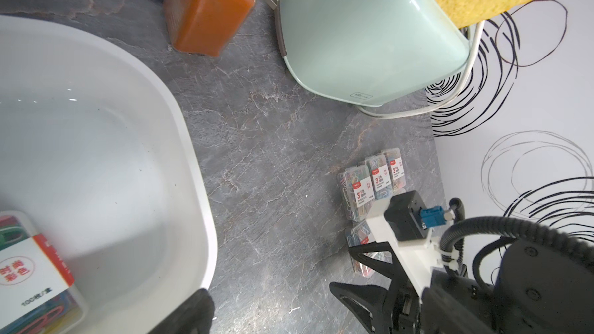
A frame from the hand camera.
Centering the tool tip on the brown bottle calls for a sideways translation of 8 centimeters to the left.
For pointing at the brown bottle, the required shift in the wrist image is up.
